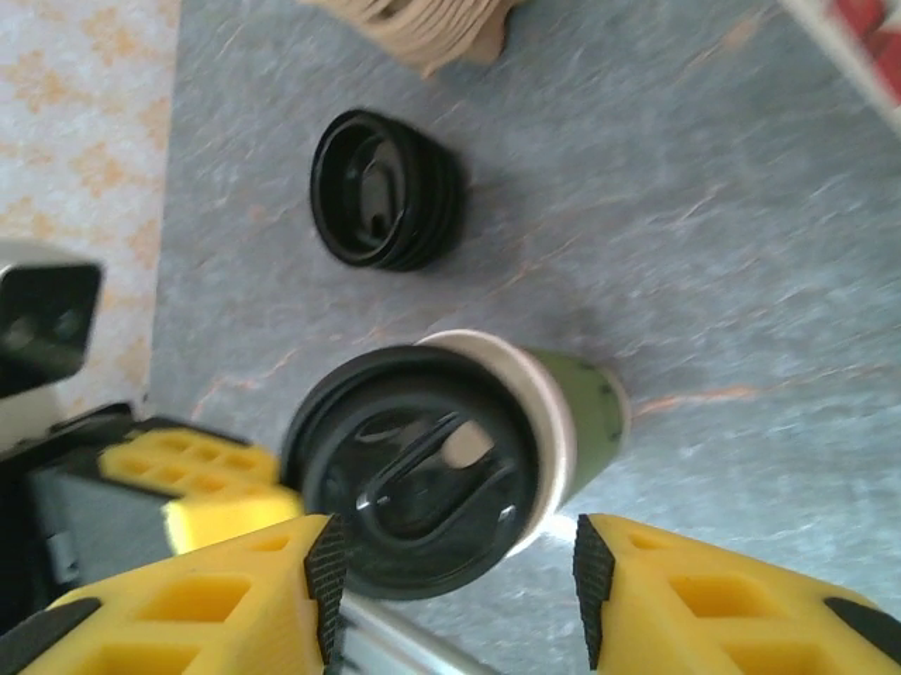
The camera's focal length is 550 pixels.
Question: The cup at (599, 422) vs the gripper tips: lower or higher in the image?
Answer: Higher

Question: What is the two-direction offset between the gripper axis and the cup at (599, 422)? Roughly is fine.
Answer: 0.06 m to the right and 0.06 m down

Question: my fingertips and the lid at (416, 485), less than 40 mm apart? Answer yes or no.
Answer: No

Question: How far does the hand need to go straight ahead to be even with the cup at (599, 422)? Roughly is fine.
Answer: Approximately 0.12 m

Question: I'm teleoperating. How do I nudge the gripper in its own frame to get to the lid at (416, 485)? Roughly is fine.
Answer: 0.01 m to the left, 0.05 m down and 0.07 m forward

